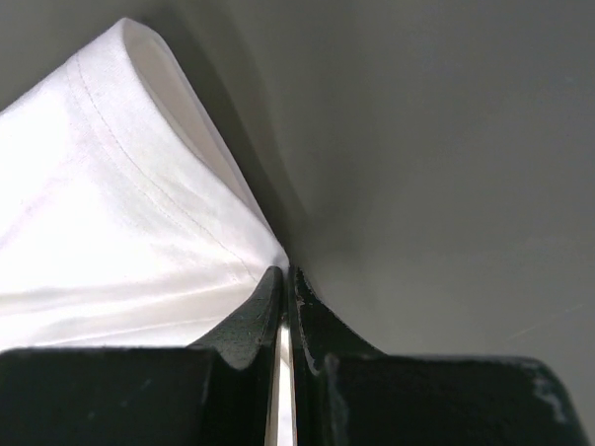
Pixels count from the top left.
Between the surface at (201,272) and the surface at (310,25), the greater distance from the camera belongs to the surface at (201,272).
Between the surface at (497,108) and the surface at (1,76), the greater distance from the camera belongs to the surface at (1,76).
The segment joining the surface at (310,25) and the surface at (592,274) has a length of 5.2 inches.
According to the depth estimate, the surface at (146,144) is 5.1 inches from the camera.
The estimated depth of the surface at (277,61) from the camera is 4.9 inches.
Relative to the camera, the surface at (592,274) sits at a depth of 5.5 inches.
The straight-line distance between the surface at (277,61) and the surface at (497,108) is 2.8 inches.
